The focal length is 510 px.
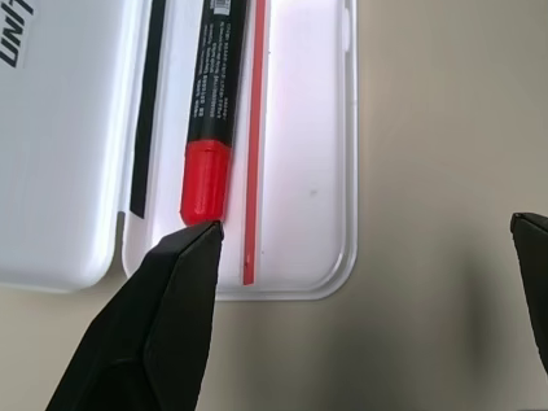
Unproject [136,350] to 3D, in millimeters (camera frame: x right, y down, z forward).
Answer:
(-21, 23, 81)

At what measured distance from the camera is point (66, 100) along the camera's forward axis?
19.2 cm

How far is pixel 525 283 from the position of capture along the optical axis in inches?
4.20

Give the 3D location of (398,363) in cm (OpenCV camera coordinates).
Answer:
(4.2, 5.3, 16.7)

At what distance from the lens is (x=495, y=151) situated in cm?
17.6

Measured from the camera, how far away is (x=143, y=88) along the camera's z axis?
217mm

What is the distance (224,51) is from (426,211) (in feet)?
0.328

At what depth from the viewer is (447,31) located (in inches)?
7.64

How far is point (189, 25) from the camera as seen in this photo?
227 millimetres

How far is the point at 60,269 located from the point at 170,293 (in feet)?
0.326

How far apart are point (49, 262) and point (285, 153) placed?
0.091m

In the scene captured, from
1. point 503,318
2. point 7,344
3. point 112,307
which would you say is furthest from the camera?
point 7,344

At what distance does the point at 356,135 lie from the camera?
192 mm

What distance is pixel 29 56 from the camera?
0.182 m

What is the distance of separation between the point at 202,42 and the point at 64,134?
0.063 m

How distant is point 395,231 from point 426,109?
0.159 ft

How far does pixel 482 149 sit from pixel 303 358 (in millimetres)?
98

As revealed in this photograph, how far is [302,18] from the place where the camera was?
0.212m

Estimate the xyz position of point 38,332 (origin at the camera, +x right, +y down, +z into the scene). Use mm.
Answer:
(-93, 51, 211)

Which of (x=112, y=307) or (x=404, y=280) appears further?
(x=404, y=280)

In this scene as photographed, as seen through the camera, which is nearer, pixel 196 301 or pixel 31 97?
pixel 196 301

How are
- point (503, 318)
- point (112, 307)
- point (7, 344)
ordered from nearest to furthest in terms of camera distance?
point (112, 307) < point (503, 318) < point (7, 344)

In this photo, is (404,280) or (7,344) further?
(7,344)
